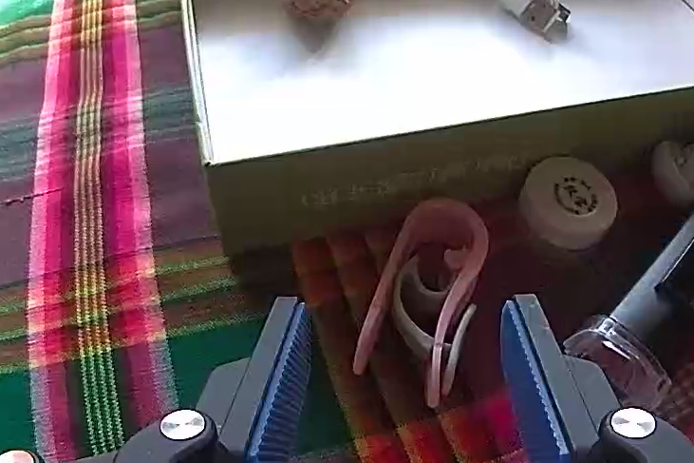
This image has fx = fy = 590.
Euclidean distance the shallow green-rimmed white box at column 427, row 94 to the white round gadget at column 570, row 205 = 7.0 centimetres.
